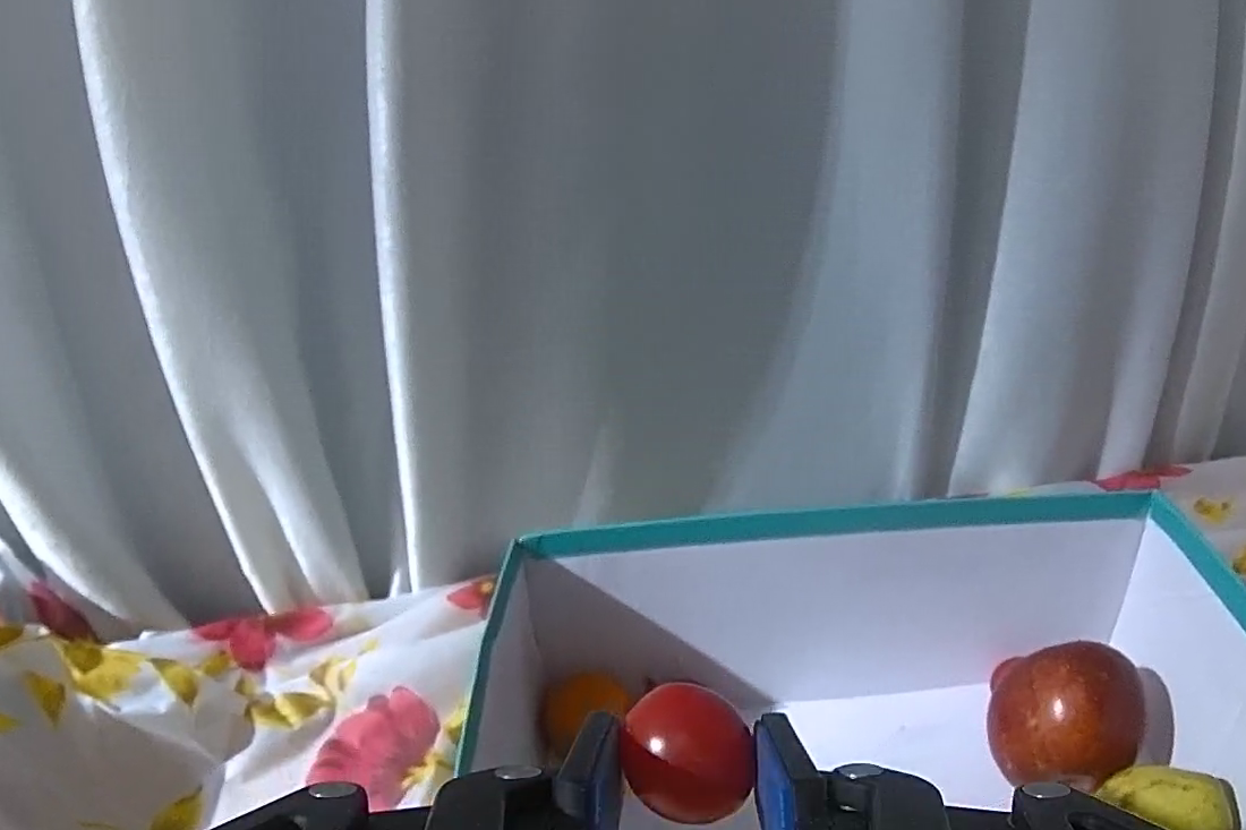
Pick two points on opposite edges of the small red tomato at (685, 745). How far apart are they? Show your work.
Actual size ≈ 2.3 cm
Opposite edges: (678, 683), (695, 824)
Size in the image = √((695 − 678)² + (824 − 683)²) = 142 px
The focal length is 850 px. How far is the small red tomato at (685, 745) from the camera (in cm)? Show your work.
Distance = focal length × actual size / size in the image = 850 × 2.3 / 142 = 13.8 cm
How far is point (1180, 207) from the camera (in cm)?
42.7
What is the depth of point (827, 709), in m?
0.393
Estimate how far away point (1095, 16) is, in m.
0.358
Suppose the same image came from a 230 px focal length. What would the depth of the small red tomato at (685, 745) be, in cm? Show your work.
Distance = focal length × actual size / size in the image = 230 × 2.3 / 142 = 3.7 cm
